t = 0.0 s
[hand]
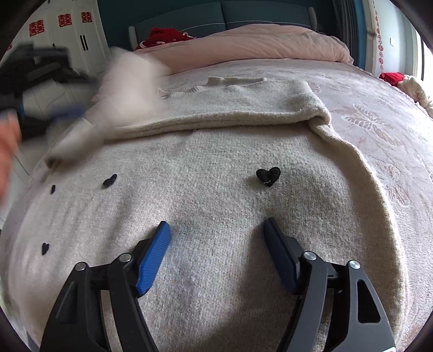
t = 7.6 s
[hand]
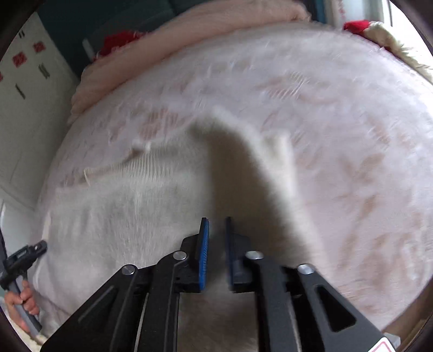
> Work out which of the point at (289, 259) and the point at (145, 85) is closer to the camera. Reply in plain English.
That's the point at (289, 259).
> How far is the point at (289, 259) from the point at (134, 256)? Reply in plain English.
Best guess: 16.5 centimetres.
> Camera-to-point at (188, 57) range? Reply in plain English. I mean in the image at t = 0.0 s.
Maybe 69.3 centimetres.
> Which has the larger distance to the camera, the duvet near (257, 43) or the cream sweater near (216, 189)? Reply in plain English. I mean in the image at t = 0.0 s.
The duvet is farther.
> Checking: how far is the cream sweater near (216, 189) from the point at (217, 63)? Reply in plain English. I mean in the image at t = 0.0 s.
approx 85.9 centimetres
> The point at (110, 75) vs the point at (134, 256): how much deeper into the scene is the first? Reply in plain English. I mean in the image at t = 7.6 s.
46.8 centimetres.
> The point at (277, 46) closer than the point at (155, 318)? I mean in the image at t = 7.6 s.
No
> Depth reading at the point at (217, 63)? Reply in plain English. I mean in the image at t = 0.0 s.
That's 72.6 centimetres.
